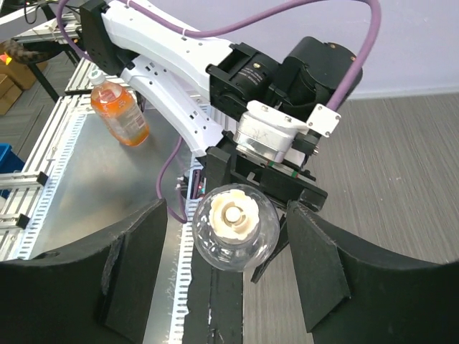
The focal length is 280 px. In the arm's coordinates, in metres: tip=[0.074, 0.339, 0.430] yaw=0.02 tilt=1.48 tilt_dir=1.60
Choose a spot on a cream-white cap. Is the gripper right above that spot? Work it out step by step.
Cream-white cap: at (233, 216)
Going straight down, the gripper lands at: (254, 316)
Offset right in the image ≈ 0.001 m
Offset up in the image ≈ 0.006 m
Image right, in the arm's axes = (cos(yaw), sin(yaw)) = (cos(0.02), sin(0.02)) = (1.000, 0.020)
Image up, in the arm's axes = (-sin(yaw), cos(yaw)) = (-0.020, 1.000)
Move = offset right · image right + offset up · image up = 0.001 · (1.000, 0.020) + 0.006 · (-0.020, 1.000) = (0.001, 0.006) m
New position = tip + move = (0.074, 0.339) + (0.001, 0.006) = (0.075, 0.345) m
Distance to move = √(0.001² + 0.006²) = 0.006 m
Lined up (within 0.02 m)? 0.006 < 0.02, so yes
